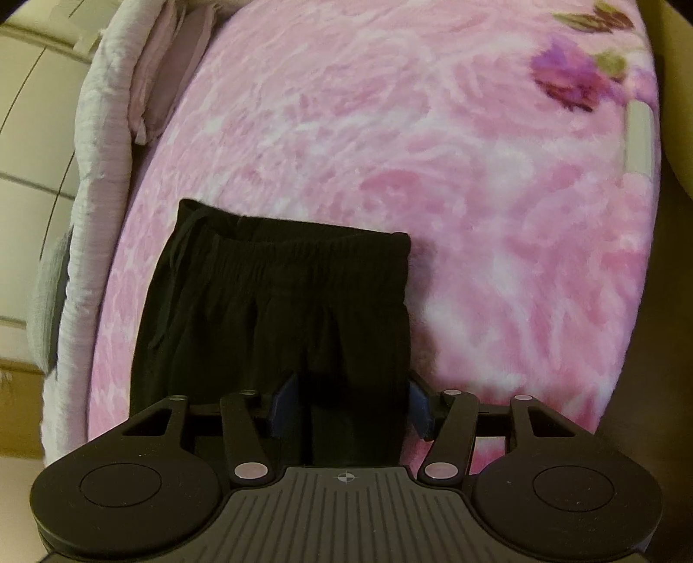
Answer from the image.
Query: Which sits closer to the camera, the point at (446, 108) or the point at (468, 359), in this frame?
Result: The point at (468, 359).
Query: Need to know the nearer one: the point at (267, 146) or the point at (324, 259).
Result: The point at (324, 259).
Query: By how much does the camera's distance to the point at (485, 336) exceed its distance to the point at (558, 533)? Roughly is fine.
Result: Around 5 inches.
Query: Could you estimate how far the point at (575, 219) is from the camera? Roughly is fine.
Result: Around 5 inches.
